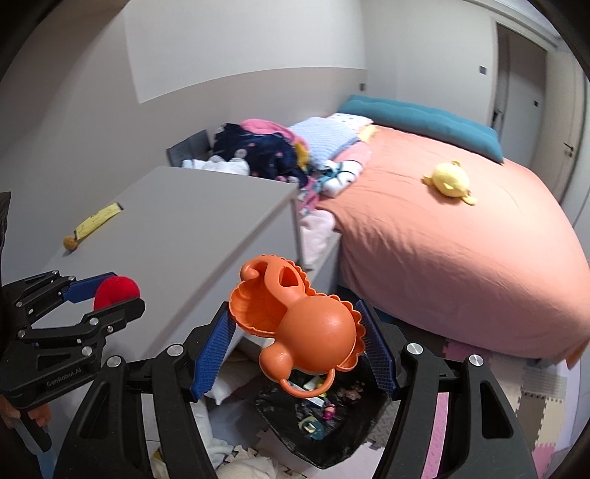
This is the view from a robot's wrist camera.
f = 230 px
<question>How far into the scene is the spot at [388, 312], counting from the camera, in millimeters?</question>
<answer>883 millimeters</answer>
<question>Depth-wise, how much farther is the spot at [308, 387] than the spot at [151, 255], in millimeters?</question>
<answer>456 millimeters</answer>
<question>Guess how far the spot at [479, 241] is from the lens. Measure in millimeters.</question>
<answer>629 millimeters</answer>
